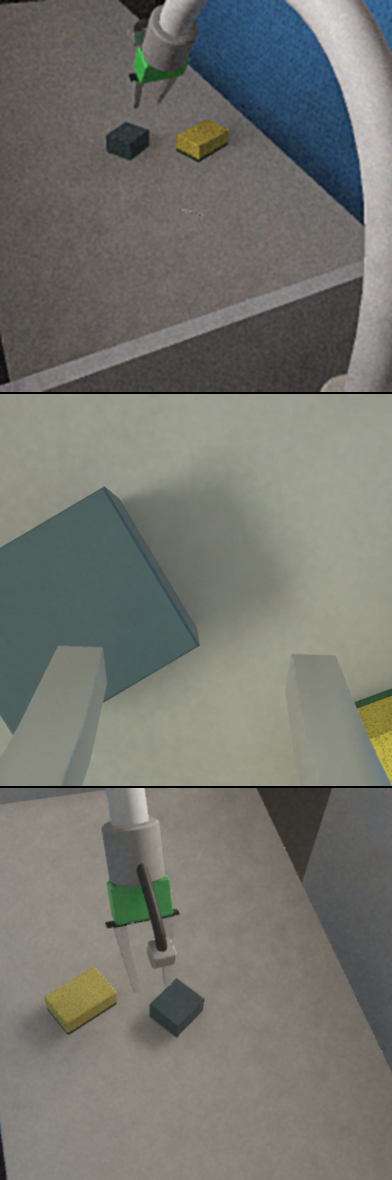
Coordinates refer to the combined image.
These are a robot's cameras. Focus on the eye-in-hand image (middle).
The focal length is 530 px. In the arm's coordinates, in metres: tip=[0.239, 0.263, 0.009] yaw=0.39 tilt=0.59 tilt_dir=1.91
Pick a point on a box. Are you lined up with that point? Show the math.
Box: at (65, 604)
Where the gripper would land: (191, 615)
Error right in the picture ≈ -0.038 m
Error up in the picture ≈ 0.007 m
Picture right, in the arm's axes = (cos(yaw), sin(yaw)) = (cos(0.39), sin(0.39)) = (0.925, 0.380)
Picture up, in the arm's axes = (-sin(yaw), cos(yaw)) = (-0.380, 0.925)
Move = error right · picture right + error up · picture up = -0.038 · (0.925, 0.380) + 0.007 · (-0.380, 0.925) = (-0.038, -0.008) m
New position = tip + move = (0.239, 0.263) + (-0.038, -0.008) = (0.201, 0.255) m
Length of the move = √((-0.038)² + (-0.008)²) = 0.039 m
Lined up (within 0.02 m)? 0.039 ≥ 0.02, so no
